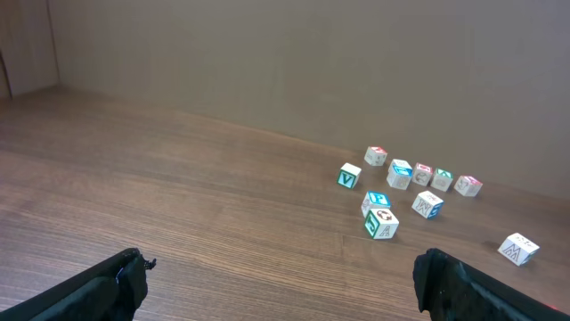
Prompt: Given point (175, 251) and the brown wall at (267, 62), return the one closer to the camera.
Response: point (175, 251)

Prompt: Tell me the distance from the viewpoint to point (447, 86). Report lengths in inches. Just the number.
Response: 21.6

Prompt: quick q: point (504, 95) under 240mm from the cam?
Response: no

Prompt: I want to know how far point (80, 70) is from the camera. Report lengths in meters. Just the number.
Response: 0.625

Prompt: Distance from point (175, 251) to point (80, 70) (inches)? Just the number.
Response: 21.4

